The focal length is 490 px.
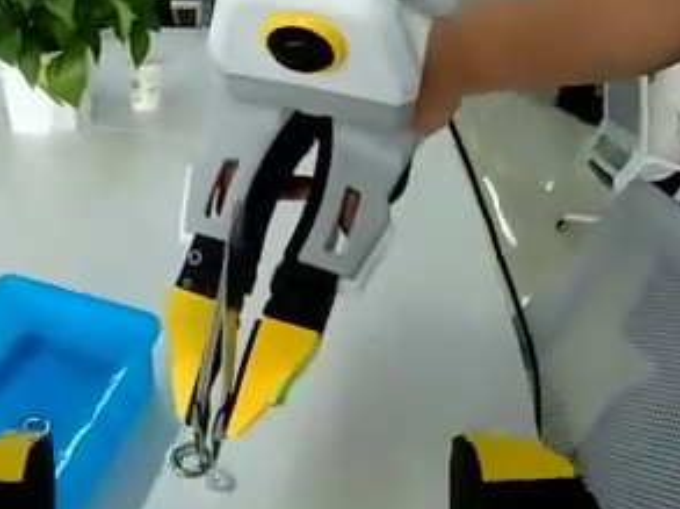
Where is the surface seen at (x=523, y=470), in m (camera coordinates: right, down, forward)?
(0.040, 0.045, 0.091)

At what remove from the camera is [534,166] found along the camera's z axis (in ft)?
10.298

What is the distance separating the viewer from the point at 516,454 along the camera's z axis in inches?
3.80

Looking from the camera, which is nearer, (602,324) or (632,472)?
(632,472)

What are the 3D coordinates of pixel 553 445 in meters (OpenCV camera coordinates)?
(0.162, 0.139, 0.318)

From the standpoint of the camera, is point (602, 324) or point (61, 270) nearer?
point (602, 324)

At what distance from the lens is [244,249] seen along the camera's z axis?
7.18 inches

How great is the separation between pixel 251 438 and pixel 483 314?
226mm

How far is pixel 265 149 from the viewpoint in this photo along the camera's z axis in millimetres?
187

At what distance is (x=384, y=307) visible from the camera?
1.302 feet

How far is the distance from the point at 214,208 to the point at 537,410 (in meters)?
0.290

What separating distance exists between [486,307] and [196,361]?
0.307 meters

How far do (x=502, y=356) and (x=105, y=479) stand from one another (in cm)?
29.0

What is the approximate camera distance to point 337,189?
0.180 metres

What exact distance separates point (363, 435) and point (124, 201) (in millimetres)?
352

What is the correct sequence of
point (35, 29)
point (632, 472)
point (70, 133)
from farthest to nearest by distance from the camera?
point (70, 133) > point (35, 29) > point (632, 472)

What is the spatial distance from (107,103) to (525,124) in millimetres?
4005

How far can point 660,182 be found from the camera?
1.783 m

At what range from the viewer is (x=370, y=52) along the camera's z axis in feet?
0.473

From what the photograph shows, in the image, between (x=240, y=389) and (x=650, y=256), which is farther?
(x=650, y=256)

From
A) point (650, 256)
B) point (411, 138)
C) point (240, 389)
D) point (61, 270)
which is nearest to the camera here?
point (240, 389)

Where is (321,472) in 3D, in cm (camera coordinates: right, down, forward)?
(-0.6, 12.3, 25.8)

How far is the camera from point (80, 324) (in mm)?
274
